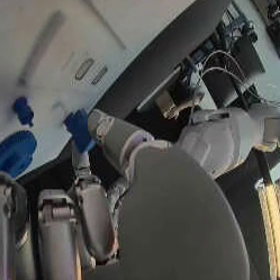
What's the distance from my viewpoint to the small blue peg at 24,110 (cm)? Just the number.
10.3
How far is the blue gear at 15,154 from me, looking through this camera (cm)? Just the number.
12.5
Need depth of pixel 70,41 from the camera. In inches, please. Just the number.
4.0
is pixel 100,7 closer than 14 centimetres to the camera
Yep.
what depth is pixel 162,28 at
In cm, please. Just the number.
21.6
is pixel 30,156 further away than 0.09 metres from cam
Yep.
